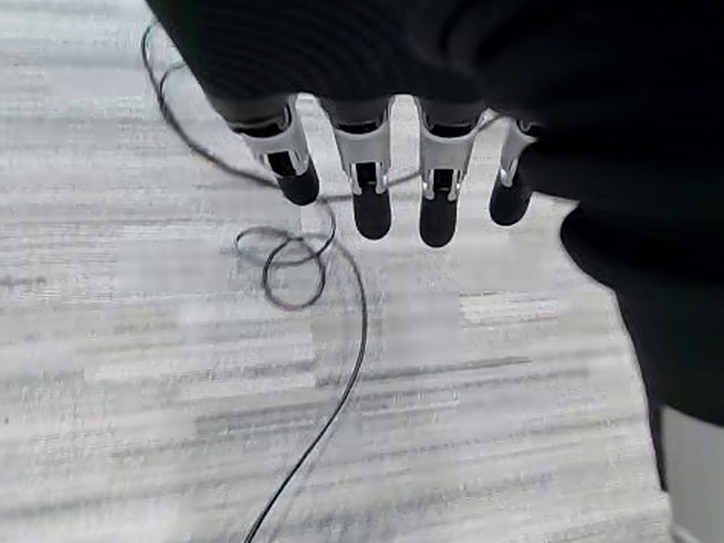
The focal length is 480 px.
- Looking at this photo, what's the depth of point x=228, y=354?
- 61.8 cm
- Could you work out the distance between point x=318, y=14 and point x=23, y=377?
- 65.9 cm
- By what amount is point x=463, y=369 deeper than point x=318, y=14?
- 57.4 cm
- Between point x=23, y=377 and point x=349, y=34, what's closest to the camera?
- Point x=349, y=34
- From where this photo was taken, how far away is point x=521, y=389?
- 63.8 cm
- If I drew a straight line from point x=463, y=369 to point x=228, y=354, how long would it be?
- 30.9 cm
- I want to know how far point x=12, y=278 is from the camera.
- 63.6 cm
- how far is point x=521, y=389 from point x=12, y=278 in real life
- 66.1 cm
